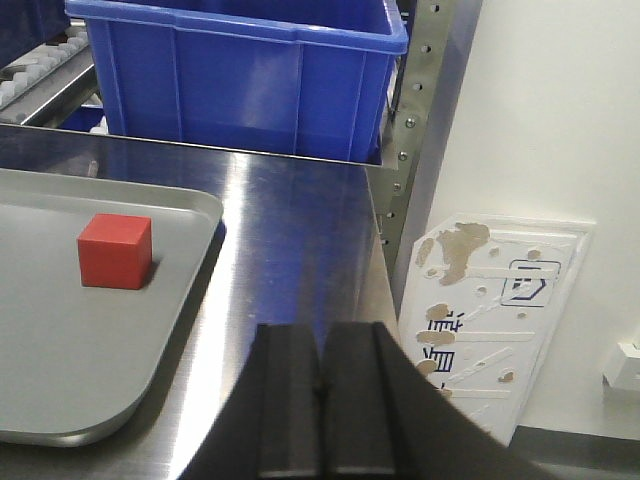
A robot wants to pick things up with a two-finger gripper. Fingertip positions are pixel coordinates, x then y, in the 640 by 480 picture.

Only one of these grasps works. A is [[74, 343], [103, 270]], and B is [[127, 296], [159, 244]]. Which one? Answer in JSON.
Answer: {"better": "B", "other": "finger_hits_object"}

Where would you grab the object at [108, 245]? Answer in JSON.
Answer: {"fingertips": [[75, 262], [164, 269]]}

